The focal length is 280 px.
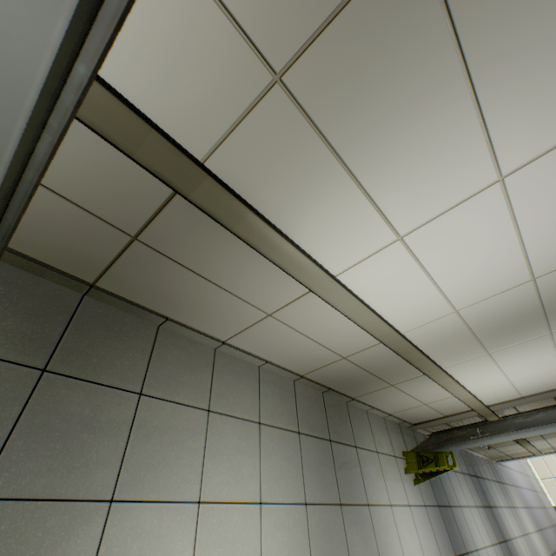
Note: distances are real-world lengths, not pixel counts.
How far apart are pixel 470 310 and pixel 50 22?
256 centimetres

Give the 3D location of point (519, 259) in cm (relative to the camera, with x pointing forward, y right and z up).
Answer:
(172, 149, 12)

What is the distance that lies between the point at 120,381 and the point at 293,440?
5.08 ft

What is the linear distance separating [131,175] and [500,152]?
5.24 ft

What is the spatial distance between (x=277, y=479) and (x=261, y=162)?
2.21m

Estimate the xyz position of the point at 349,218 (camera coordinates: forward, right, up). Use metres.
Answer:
(1.42, 0.37, 0.30)

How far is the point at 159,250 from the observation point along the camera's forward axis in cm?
150

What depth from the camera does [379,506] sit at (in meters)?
2.87

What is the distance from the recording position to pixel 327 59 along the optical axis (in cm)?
93

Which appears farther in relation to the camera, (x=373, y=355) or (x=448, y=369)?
(x=448, y=369)

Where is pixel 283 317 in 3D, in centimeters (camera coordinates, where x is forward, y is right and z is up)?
(204, 4, -29)

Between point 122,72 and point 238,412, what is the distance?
210 cm

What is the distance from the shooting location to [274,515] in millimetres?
1924

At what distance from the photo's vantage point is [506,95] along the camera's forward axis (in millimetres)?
1043

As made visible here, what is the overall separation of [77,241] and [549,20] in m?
2.07

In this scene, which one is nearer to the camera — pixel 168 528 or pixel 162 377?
pixel 168 528

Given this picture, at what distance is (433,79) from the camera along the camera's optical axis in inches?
39.1

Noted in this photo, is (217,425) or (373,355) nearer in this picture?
(217,425)

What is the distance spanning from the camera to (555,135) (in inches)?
45.8

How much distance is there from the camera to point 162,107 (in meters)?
1.01

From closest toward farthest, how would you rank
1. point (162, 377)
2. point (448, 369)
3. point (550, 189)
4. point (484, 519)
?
point (550, 189)
point (162, 377)
point (448, 369)
point (484, 519)

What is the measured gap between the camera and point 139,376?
1707 millimetres

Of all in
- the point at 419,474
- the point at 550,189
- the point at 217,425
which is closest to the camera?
the point at 550,189
